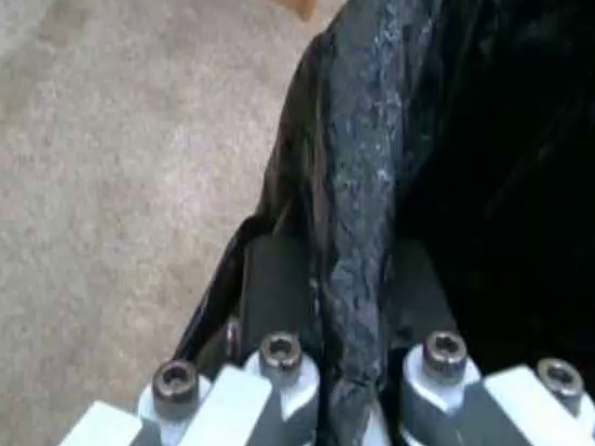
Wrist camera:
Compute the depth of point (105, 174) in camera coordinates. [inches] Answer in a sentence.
Point (105, 174) appears at a camera distance of 20.4 in.
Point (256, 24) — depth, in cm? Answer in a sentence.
The camera is separated from point (256, 24) by 78.2 cm.
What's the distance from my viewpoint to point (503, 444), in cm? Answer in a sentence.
The distance from the camera to point (503, 444) is 7.4 cm.
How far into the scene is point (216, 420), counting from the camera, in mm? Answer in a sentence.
Looking through the camera, point (216, 420) is about 76 mm away.
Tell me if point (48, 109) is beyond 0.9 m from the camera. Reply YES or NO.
NO.
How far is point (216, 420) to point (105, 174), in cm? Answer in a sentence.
The distance from point (216, 420) to point (105, 174) is 47.9 cm.
